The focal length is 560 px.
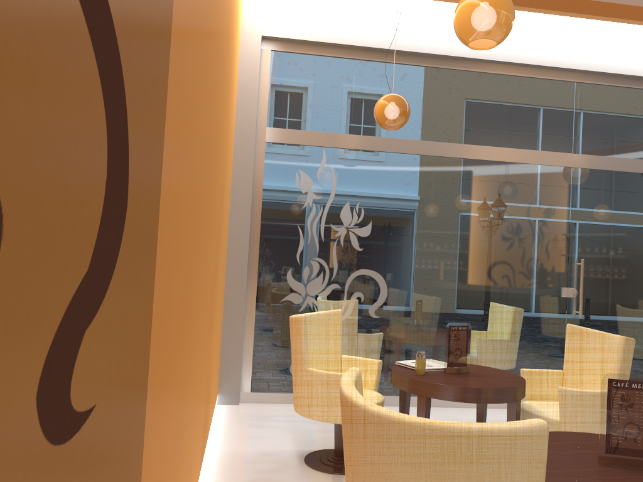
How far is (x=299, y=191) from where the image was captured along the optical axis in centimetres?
540

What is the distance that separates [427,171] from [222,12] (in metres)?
3.23

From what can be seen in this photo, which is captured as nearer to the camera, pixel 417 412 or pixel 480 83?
pixel 417 412

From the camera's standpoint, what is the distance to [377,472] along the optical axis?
4.87 feet

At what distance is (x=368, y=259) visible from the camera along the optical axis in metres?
5.47

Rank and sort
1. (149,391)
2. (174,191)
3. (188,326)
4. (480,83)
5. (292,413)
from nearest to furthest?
(149,391), (174,191), (188,326), (292,413), (480,83)

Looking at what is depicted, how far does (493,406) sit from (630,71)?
375 cm

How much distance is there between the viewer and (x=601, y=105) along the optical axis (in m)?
5.85

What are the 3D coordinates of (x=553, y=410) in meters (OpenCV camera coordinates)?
(1.56, 1.14, 3.74)

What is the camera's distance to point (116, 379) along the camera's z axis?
0.91 m

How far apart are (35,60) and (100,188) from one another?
263 mm

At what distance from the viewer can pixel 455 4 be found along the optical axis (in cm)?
526

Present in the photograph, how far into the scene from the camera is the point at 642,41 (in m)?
5.84

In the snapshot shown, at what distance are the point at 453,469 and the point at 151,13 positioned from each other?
1.20m

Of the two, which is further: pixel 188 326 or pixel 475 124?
pixel 475 124

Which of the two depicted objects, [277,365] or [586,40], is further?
[586,40]

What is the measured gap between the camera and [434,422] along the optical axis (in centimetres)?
138

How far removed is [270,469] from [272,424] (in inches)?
39.1

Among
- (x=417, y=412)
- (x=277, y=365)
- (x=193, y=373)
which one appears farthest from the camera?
(x=277, y=365)

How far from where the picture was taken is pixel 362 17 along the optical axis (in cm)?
545

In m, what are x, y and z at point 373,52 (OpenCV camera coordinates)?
(0.51, -1.88, 5.54)

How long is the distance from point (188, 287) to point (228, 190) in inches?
111

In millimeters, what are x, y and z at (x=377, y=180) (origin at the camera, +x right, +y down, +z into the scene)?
(556, -600, 5510)
